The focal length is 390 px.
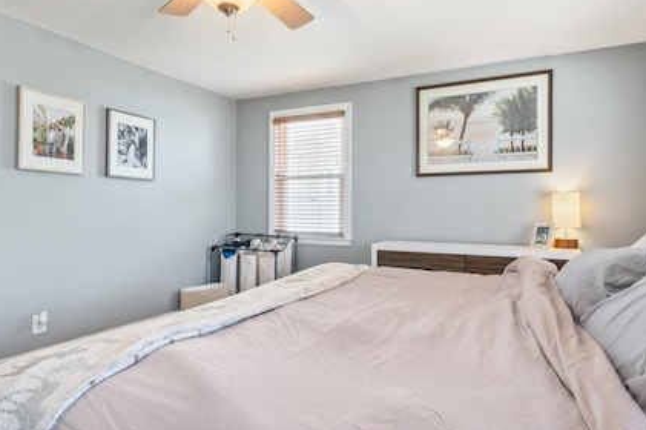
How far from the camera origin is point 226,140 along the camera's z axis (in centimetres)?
456

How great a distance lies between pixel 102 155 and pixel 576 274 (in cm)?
344

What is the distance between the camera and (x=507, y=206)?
11.0ft

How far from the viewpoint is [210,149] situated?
4.36 metres

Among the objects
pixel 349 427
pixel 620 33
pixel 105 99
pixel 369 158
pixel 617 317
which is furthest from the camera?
pixel 369 158

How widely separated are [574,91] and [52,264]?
4327mm

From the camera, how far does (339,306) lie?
5.66 feet

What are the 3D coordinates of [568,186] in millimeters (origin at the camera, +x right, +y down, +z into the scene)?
(2061, -238, 3162)

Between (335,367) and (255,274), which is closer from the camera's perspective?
(335,367)

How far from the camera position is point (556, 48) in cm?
303

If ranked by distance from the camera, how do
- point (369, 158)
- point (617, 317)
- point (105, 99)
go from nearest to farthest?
point (617, 317) < point (105, 99) < point (369, 158)

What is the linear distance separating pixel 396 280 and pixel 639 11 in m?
2.39

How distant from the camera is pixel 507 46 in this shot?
3.02 metres

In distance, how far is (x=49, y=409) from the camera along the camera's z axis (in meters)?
0.87

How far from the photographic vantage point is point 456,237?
3.57m

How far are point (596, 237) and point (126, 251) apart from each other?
3996 mm

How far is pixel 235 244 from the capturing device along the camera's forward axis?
4370 mm

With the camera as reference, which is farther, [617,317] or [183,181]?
[183,181]

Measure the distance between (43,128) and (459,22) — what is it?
10.1 feet

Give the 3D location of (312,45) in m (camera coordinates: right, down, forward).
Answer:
(-0.08, -1.35, 3.06)

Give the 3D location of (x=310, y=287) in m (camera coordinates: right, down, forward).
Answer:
(-0.06, 0.36, 1.94)

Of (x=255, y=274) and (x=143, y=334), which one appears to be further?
(x=255, y=274)

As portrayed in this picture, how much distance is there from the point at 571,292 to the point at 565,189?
210 centimetres
